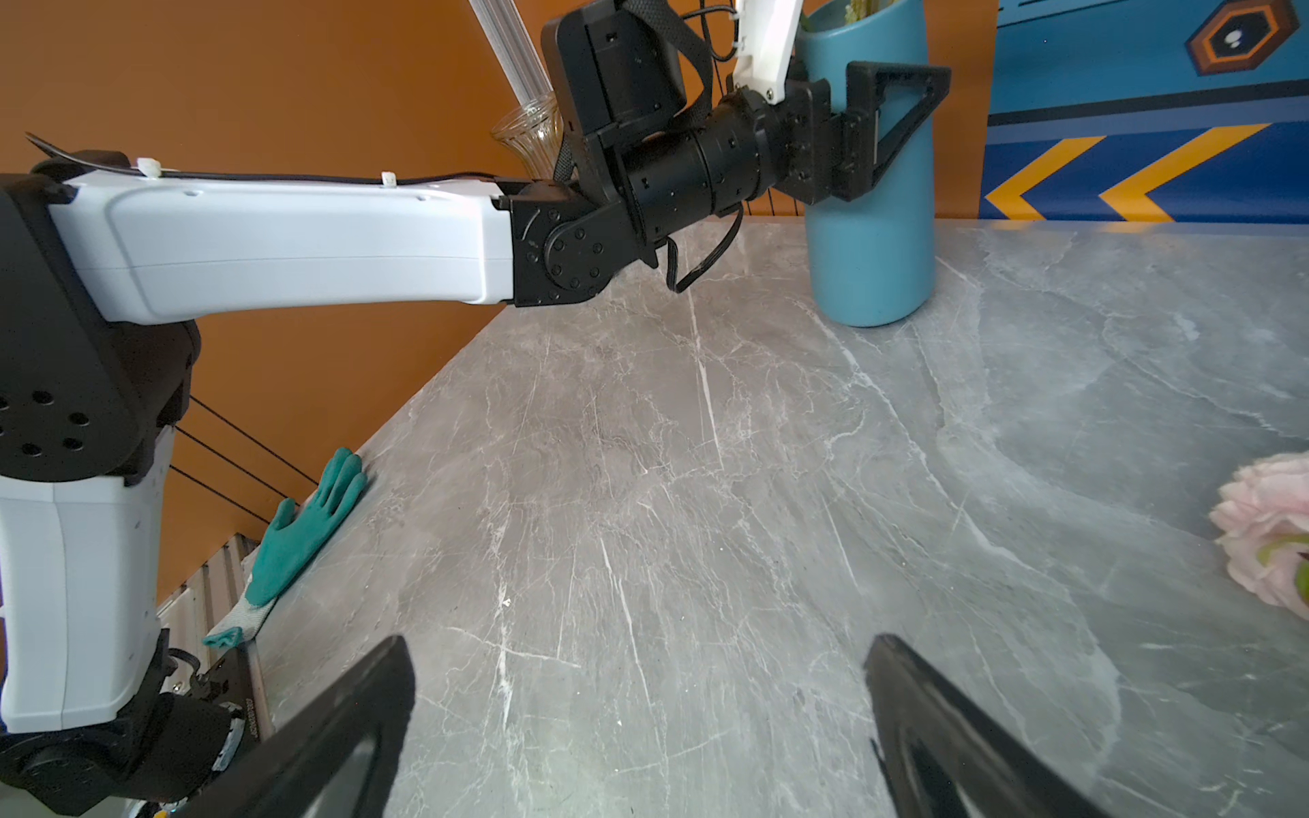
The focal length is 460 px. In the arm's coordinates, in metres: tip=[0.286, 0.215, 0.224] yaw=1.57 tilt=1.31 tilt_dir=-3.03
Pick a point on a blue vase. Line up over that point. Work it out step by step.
Blue vase: at (870, 236)
Spot straight below the gripper: (798, 809)
Offset right in the picture ≈ 0.145 m
Offset up in the picture ≈ 0.292 m
Picture right, in the arm's axes = (cos(yaw), sin(yaw)) = (cos(1.57), sin(1.57)) = (0.001, 1.000)
Picture up, in the arm's axes = (-sin(yaw), cos(yaw)) = (-1.000, 0.001)
Move = offset right × picture right + offset up × picture up = 0.145 × (0.001, 1.000) + 0.292 × (-1.000, 0.001) = (-0.292, 0.145) m
Goal = tip + move = (0.286, 0.215) + (-0.292, 0.145) = (-0.006, 0.360) m
Length of the move = √((-0.292)² + 0.145²) = 0.326 m
Already lined up (within 0.02 m)? 0.326 ≥ 0.02, so no
